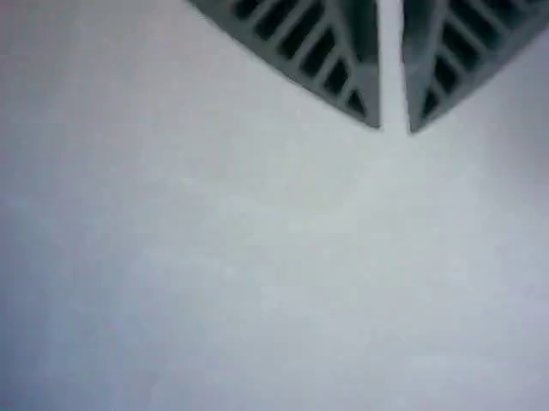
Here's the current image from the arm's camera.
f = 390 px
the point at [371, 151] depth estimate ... 8.0 inches.
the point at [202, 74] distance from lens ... 7.5 inches.
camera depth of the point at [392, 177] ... 8.0 inches.
